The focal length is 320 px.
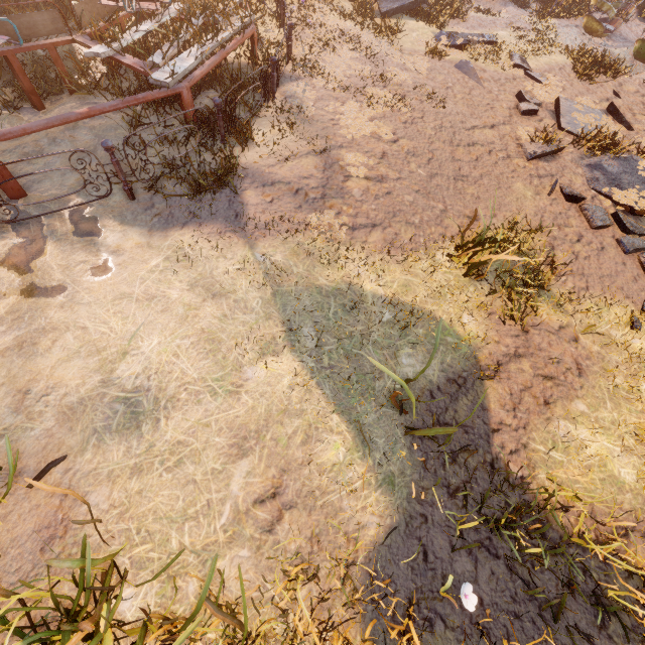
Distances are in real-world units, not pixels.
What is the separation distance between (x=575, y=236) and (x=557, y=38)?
1060cm

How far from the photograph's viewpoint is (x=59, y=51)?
738 centimetres

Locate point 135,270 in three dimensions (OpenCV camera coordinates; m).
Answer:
(-2.65, -0.74, 4.58)

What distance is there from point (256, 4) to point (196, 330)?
36.5 feet

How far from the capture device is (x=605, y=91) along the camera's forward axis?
1016 centimetres

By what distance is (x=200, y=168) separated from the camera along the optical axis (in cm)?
538

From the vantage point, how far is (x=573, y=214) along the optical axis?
21.9ft

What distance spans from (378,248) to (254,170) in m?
2.64

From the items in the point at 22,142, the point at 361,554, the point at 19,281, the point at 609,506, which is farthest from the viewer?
the point at 22,142

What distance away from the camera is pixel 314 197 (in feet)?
18.5

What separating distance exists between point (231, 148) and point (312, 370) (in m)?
4.65

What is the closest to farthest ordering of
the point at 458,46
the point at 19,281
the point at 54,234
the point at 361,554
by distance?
the point at 361,554 < the point at 19,281 < the point at 54,234 < the point at 458,46

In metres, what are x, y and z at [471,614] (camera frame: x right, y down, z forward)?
(1.37, 2.68, 2.96)

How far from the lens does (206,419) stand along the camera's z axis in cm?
358

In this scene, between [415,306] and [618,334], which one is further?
[618,334]

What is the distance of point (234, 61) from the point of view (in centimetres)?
766

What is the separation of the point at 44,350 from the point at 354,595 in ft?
13.9

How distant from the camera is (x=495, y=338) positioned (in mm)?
4699

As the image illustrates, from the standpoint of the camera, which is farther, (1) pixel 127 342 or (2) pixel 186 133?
(2) pixel 186 133

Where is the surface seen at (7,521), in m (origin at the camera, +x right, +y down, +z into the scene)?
(-2.88, 1.82, 2.95)

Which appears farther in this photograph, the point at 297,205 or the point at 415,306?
the point at 297,205

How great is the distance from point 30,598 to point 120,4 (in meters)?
8.52

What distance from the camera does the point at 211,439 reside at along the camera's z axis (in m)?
3.48
